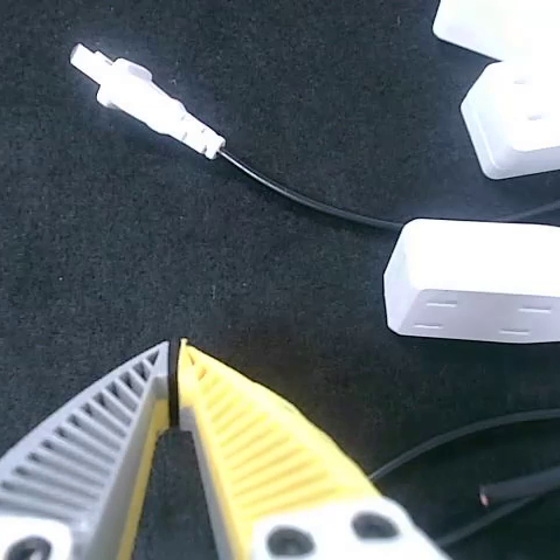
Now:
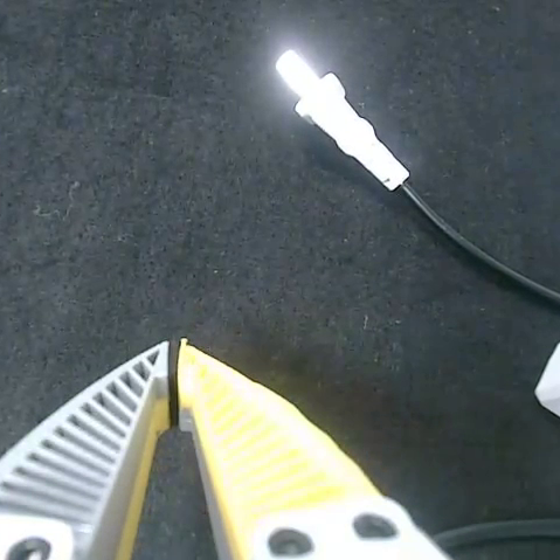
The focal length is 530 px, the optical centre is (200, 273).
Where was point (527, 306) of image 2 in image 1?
[362, 240]
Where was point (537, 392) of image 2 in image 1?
[387, 320]
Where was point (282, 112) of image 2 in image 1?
[95, 106]
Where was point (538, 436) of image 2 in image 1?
[394, 361]
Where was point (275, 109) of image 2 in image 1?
[88, 104]
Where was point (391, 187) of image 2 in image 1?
[210, 156]
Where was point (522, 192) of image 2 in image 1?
[338, 132]
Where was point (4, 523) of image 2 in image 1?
on the gripper
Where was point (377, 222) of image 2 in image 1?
[208, 193]
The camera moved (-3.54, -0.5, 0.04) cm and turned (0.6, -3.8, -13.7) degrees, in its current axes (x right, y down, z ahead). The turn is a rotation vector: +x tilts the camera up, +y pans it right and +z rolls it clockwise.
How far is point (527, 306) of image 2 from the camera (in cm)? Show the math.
In image 1: (362, 240)
Lens distortion: small
Corrected for the turn = (362, 240) rotated by (-0.6, 3.8, 13.7) degrees = (404, 289)
Disparity in x = 404 - 527 = -123 px
Pixels from centre = 404 - 200 = 204 px
Depth = (focal length × move right - pixels from centre × move ahead) / disparity = (530 × (-3.54) - 204 × 0.04) / (-123) = (-1876.2 - 8.16) / (-123) = -1884.36 / (-123) = 15.3 cm
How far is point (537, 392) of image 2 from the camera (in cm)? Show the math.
In image 1: (387, 320)
Lens distortion: small
Corrected for the turn = (387, 320) rotated by (-0.6, 3.8, 13.7) degrees = (410, 375)
Disparity in x = 410 - 537 = -127 px
Pixels from centre = 410 - 200 = 210 px
Depth = (focal length × move right - pixels from centre × move ahead) / disparity = (530 × (-3.54) - 210 × 0.04) / (-127) = (-1876.2 - 8.4) / (-127) = -1884.6 / (-127) = 14.8 cm
